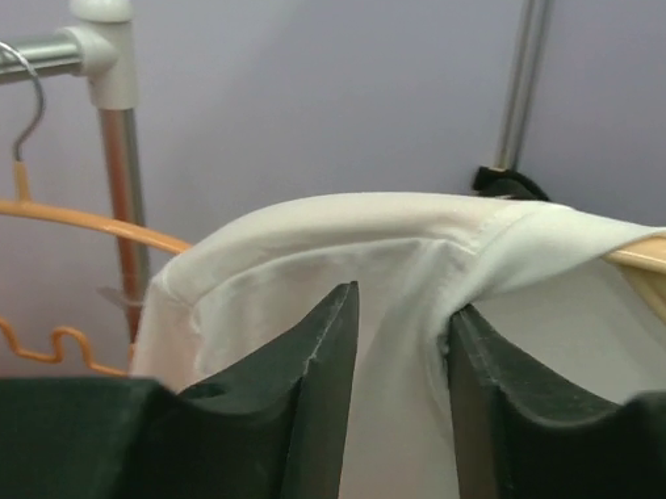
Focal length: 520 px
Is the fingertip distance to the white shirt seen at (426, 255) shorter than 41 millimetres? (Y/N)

Y.

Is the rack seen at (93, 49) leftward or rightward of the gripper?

left

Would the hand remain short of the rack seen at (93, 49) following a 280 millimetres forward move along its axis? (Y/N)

N.

